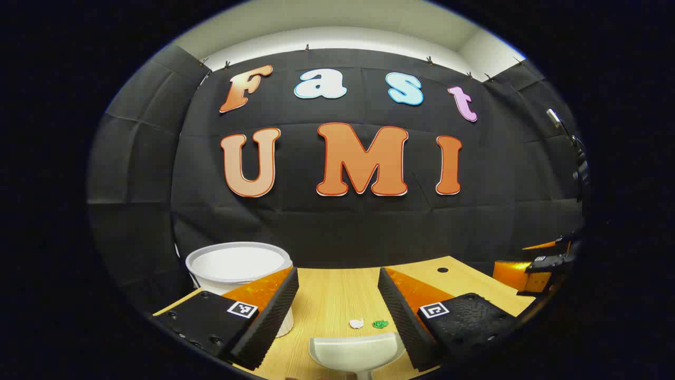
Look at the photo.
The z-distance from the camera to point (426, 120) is 693 millimeters.
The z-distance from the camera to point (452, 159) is 690 millimeters.
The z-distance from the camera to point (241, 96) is 678 millimeters.
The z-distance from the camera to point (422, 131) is 689 millimeters.
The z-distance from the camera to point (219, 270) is 304 millimeters.
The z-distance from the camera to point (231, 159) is 656 millimeters.
